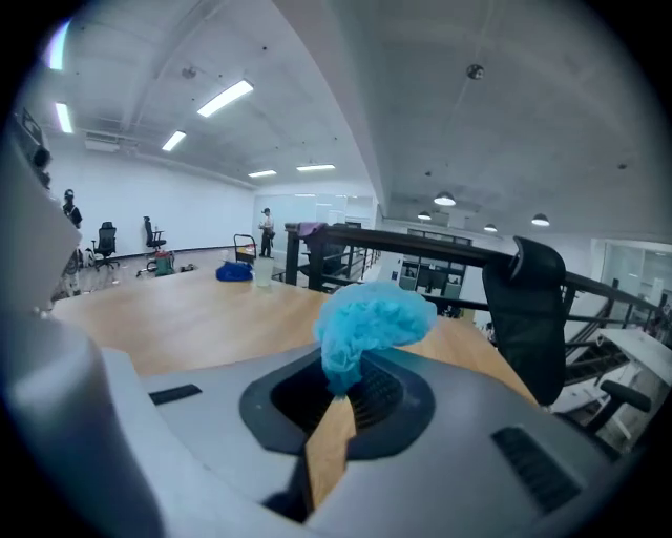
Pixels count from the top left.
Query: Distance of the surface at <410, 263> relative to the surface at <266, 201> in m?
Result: 7.17
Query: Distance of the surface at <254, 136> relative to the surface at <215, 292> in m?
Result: 5.26
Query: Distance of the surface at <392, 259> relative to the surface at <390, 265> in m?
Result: 0.33
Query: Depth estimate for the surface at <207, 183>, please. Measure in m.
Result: 4.31
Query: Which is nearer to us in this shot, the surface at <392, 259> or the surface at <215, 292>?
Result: surface at <215, 292>
